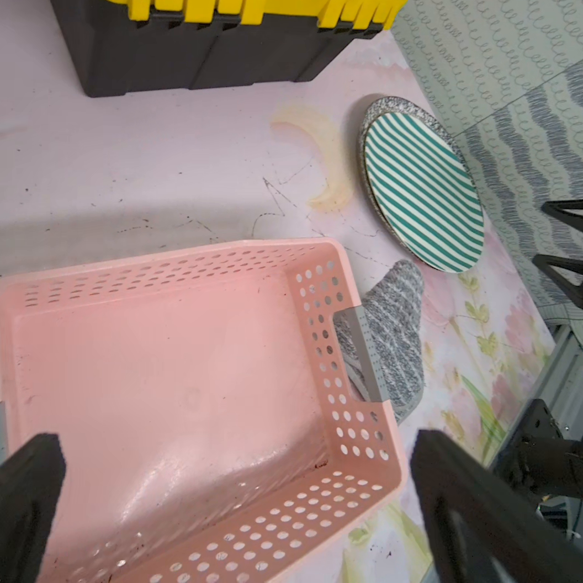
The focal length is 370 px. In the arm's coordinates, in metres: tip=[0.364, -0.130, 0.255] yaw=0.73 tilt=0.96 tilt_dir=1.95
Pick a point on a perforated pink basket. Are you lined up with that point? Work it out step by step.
Perforated pink basket: pixel (173, 358)
Spot straight below the gripper: (108, 429)
Offset right in the image ≈ 0.047 m
Offset up in the image ≈ 0.052 m
Image right, in the arm's axes = (cos(yaw), sin(yaw)) = (cos(0.73), sin(0.73)) = (0.745, 0.667)
Image up, in the arm's axes = (-sin(yaw), cos(yaw)) = (-0.667, 0.745)
Move = offset right * image right + offset up * image up = 0.047 * (0.745, 0.667) + 0.052 * (-0.667, 0.745) = (0.000, 0.070) m
Goal = tip + move = (0.364, -0.130) + (0.000, 0.070) = (0.364, -0.060) m
Distance to move = sqrt(0.000^2 + 0.070^2) = 0.070 m
Lined up (within 0.02 m)? 0.070 >= 0.02, so no
